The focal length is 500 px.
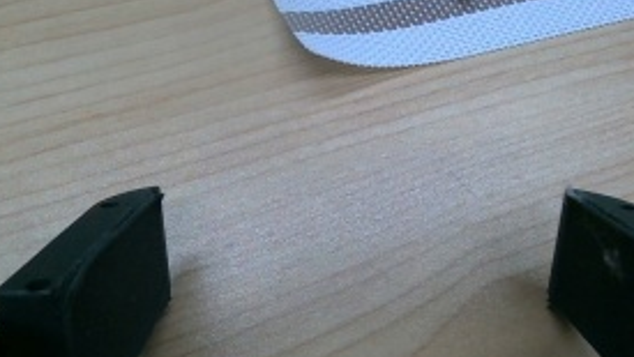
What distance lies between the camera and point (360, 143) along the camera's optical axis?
0.121 m

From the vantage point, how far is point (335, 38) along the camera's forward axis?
0.434 ft

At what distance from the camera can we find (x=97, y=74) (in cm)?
13.0

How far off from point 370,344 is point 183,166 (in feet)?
0.191

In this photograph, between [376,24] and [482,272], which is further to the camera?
[376,24]

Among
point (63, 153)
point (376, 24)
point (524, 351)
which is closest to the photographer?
point (524, 351)

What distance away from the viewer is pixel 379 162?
0.119 metres

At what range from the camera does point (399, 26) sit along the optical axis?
139mm

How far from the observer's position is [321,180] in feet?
0.382

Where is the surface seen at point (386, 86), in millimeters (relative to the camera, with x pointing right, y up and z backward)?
(18, 24, -130)

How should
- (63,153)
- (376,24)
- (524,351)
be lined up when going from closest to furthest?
(524,351)
(63,153)
(376,24)

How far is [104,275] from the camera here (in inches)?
2.75

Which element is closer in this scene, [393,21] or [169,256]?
[169,256]

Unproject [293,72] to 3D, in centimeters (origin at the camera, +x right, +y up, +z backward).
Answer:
(-0.6, 2.8, -13.2)

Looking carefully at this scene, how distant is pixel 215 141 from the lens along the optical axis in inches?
4.77

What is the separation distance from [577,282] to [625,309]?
0.034 feet

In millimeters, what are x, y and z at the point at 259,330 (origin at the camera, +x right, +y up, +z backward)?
(-12, -30, -99)

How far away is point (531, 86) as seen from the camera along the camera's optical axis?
0.429 feet

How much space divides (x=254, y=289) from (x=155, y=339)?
0.022m

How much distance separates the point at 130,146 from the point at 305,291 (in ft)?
0.181

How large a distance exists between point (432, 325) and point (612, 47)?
9.5 centimetres

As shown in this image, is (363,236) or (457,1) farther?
(457,1)

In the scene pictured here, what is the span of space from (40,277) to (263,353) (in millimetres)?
48
